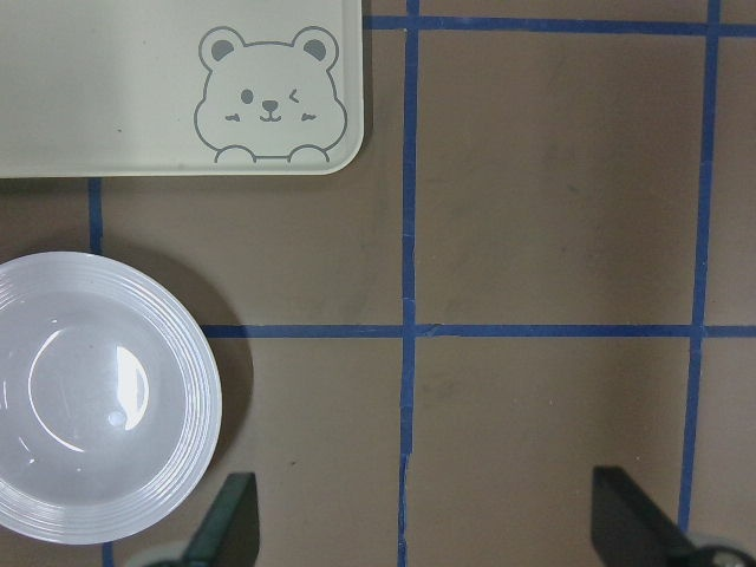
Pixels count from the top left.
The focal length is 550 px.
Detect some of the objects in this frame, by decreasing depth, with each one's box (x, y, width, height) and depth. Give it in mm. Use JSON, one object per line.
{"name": "white plastic plate", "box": [0, 253, 221, 292], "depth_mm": 433}
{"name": "white tray", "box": [0, 0, 364, 177], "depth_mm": 412}

